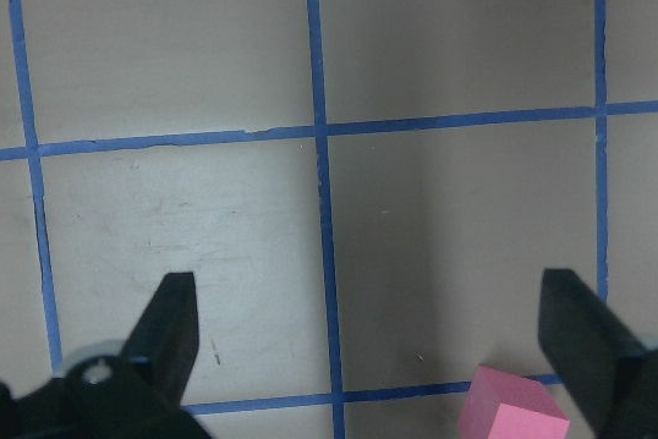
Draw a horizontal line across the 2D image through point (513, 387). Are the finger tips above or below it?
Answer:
above
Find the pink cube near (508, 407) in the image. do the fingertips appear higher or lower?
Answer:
higher
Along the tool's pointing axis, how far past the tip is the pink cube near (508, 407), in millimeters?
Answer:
247 millimeters
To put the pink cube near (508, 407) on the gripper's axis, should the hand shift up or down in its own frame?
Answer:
down
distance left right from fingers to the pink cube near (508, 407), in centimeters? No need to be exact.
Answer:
12 centimeters right
